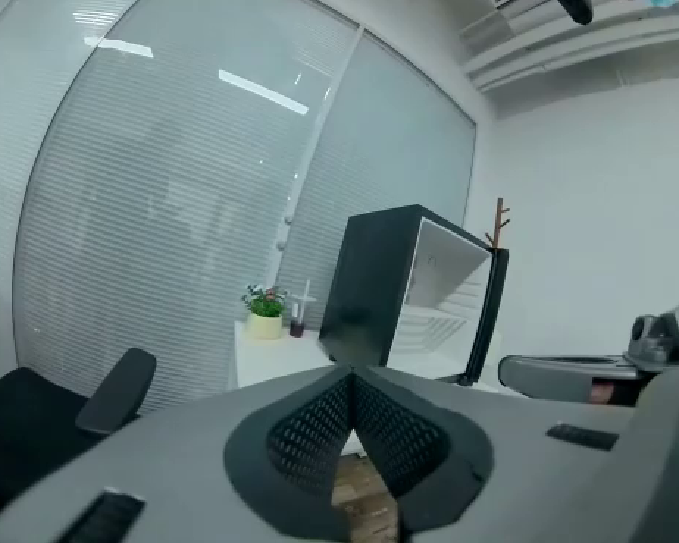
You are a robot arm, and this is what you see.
Depth check: which is nearer the camera, the spot at (288, 295) or the fridge seen at (400, 288)?

The fridge seen at (400, 288).

How far is the spot at (363, 112) from me, looking through this camera? A rough figure will do.

36 inches.

what is distance of the spot at (202, 326) to the camera
A rough figure will do.

30 inches.

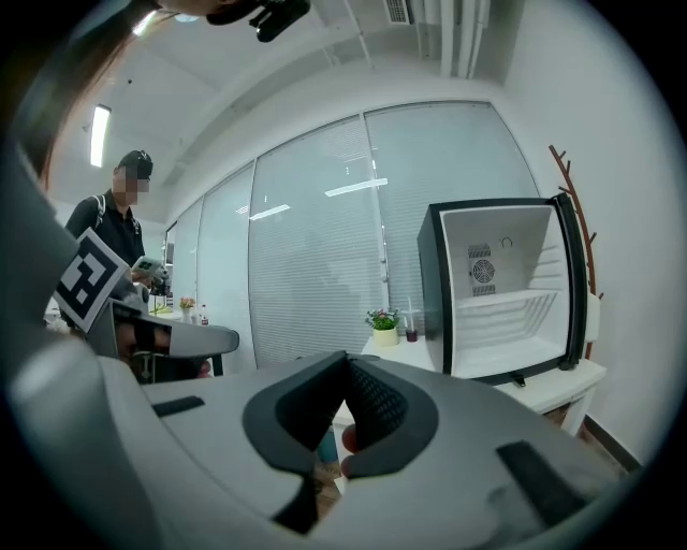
Depth check: which is nearer the camera, the spot at (224, 396) or the spot at (326, 292)?

The spot at (224, 396).

How far is the spot at (490, 234) from me, looking through this camera? A rough figure will do.

18 inches.

what is distance of the spot at (304, 190) to the camera
A rough figure will do.

44 inches.

